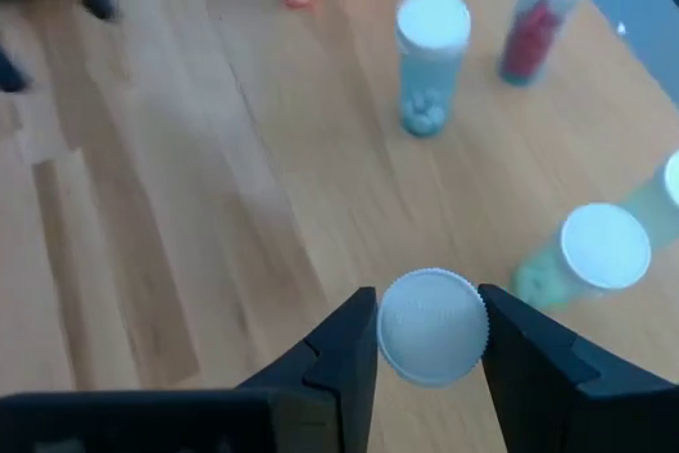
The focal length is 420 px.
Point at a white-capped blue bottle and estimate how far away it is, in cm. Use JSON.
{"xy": [433, 26], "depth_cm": 14.8}
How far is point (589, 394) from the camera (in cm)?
5.6
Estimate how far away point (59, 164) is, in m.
0.363
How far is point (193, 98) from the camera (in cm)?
38.5
